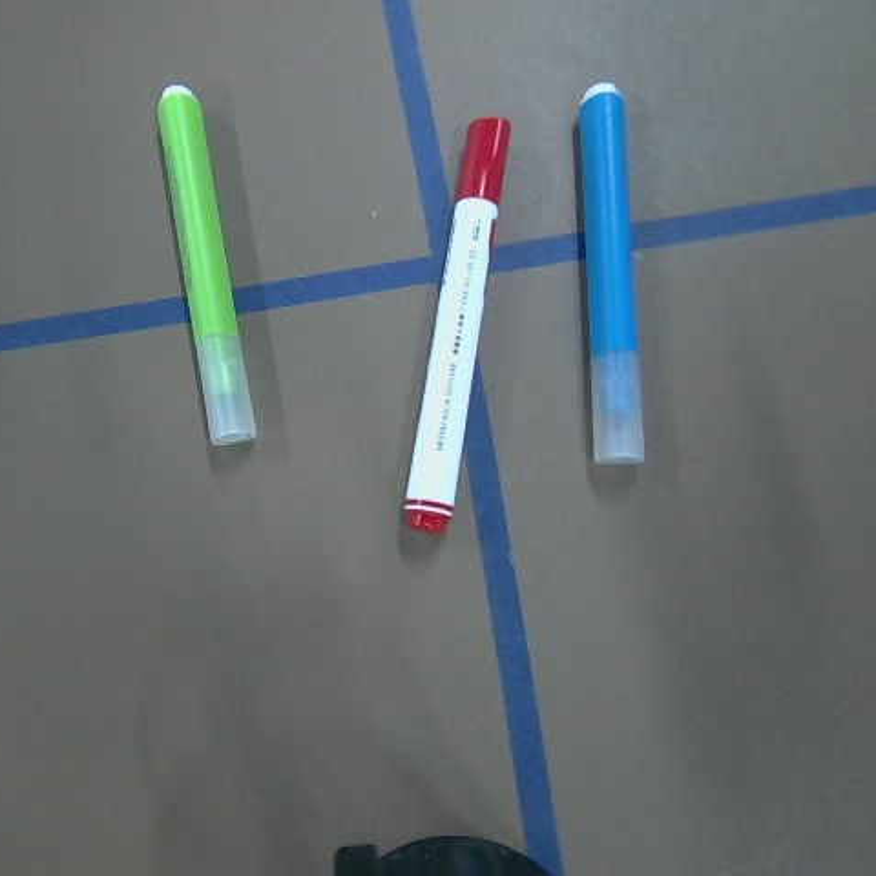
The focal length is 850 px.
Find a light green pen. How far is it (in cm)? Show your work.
Pixel: (179, 110)
Endpoints: (175, 86), (234, 443)
Apparent span = √((234 - 175)² + (443 - 86)²) = 362 px
Real span ≈ 13.2 cm
Distance from the camera = focal length × real span / apparent span = 850 × 13.2 / 362 = 31.0 cm
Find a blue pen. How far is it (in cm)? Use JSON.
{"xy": [617, 415], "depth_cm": 27.0}
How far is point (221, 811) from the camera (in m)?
0.263
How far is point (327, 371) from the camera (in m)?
0.292
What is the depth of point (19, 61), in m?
0.328
